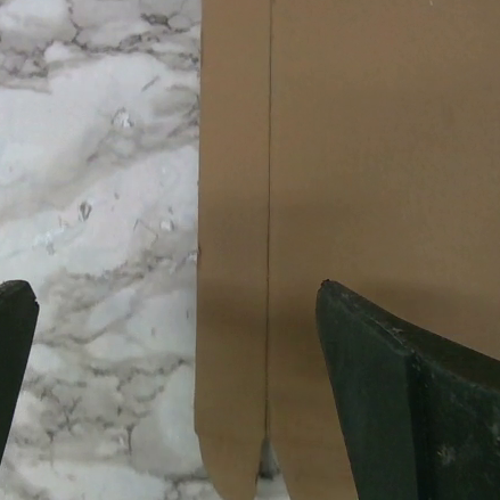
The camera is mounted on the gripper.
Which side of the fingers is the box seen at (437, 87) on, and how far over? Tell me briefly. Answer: From here, 97 mm to the right.
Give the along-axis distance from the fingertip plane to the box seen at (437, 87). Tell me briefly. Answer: 77 mm or so.
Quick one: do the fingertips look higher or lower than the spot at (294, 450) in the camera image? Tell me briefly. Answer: The fingertips are higher in the camera image.
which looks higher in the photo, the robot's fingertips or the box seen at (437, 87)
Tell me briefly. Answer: In the photo, the box seen at (437, 87) appears higher than the robot's fingertips.
